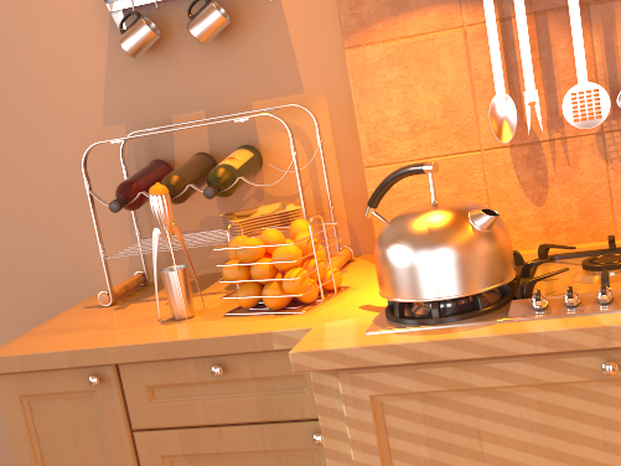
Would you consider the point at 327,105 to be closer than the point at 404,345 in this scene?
No

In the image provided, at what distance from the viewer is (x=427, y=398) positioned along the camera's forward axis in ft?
6.06

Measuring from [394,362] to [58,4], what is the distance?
1.39 m

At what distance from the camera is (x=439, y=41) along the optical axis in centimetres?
231

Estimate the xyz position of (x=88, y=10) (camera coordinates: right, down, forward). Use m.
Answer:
(-0.54, -0.54, 2.68)

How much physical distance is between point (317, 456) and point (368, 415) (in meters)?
0.26

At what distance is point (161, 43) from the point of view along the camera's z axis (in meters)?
2.65

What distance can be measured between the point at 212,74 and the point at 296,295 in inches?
28.8

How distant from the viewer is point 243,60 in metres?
2.60

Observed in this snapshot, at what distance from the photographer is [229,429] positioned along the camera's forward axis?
2.13 m

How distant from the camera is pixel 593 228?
7.56 feet

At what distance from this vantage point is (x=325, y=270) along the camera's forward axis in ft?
7.27

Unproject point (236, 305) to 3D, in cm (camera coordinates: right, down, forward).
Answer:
(-16, 15, 231)

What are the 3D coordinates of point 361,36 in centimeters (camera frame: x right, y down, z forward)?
(11, -41, 236)

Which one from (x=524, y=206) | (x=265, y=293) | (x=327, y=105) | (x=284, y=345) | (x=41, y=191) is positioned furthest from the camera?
(x=41, y=191)

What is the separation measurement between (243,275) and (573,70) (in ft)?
2.54

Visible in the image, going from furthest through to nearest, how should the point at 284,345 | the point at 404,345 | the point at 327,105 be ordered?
the point at 327,105 > the point at 284,345 > the point at 404,345

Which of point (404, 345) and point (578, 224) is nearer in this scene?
point (404, 345)

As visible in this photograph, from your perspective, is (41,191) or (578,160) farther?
(41,191)

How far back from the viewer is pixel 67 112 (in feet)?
9.04

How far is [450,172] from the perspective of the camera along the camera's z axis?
93.0 inches

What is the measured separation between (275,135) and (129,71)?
400mm

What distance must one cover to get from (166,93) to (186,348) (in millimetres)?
807
